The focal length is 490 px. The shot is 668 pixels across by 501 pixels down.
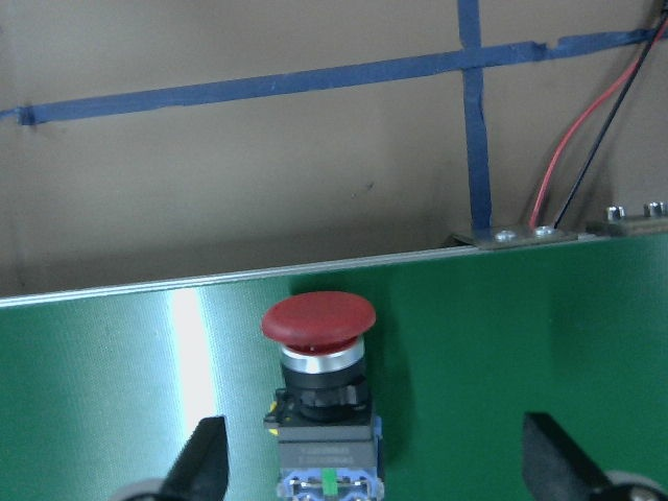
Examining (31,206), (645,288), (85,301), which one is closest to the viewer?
(645,288)

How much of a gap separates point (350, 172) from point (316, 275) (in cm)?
8.3

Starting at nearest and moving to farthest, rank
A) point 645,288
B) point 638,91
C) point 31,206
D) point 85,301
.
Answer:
1. point 645,288
2. point 85,301
3. point 638,91
4. point 31,206

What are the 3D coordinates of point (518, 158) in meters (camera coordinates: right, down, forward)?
(0.092, -0.047, 0.244)

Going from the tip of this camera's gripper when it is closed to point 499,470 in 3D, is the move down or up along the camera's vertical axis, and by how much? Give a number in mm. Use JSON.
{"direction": "down", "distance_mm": 29}

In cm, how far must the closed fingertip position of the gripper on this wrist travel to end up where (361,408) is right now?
1.1

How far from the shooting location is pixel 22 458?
209 millimetres

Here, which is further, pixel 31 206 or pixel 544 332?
pixel 31 206

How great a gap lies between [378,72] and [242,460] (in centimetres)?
19.2

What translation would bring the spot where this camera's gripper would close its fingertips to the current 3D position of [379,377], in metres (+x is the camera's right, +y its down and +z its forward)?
(0.005, -0.008, 0.031)

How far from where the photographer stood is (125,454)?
20.4 cm

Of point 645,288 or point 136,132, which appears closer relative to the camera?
point 645,288

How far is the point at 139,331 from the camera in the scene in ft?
0.648

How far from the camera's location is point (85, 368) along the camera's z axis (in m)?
0.201

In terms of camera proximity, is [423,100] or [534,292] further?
[423,100]

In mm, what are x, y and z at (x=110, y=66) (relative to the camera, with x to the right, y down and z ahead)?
(-120, -98, 257)

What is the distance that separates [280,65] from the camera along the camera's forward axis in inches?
9.84

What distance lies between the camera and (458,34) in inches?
9.48

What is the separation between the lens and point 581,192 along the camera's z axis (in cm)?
24.3

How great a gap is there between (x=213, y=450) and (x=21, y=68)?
0.243m

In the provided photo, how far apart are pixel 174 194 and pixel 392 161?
0.118 meters

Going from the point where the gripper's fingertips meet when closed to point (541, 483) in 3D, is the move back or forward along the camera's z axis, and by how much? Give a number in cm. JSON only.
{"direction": "back", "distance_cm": 2.8}

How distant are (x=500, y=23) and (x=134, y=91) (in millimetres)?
191

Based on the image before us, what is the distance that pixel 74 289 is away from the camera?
0.272 metres

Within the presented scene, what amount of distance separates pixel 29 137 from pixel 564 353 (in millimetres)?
285

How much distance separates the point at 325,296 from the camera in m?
0.183

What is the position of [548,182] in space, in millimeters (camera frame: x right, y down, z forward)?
(107, -34, 244)
